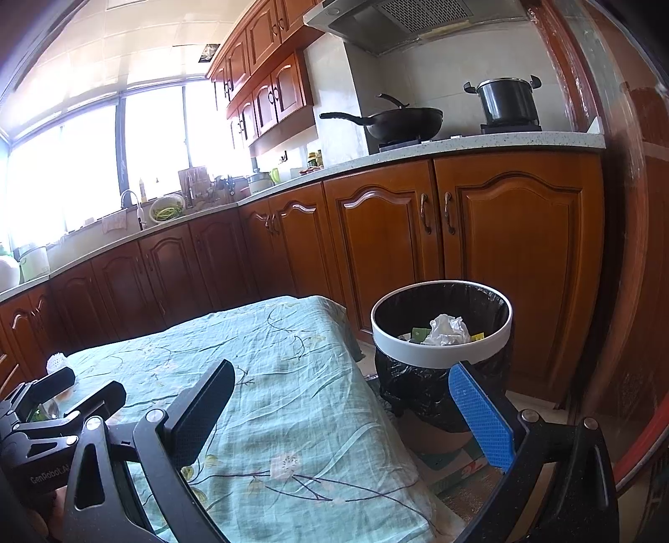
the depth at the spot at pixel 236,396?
27.5 centimetres

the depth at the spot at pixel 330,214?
95.7 centimetres

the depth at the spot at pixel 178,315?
141.1 centimetres

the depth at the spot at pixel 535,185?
42.2 centimetres

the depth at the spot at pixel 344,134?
111.6 centimetres

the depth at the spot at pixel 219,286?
157.9 centimetres

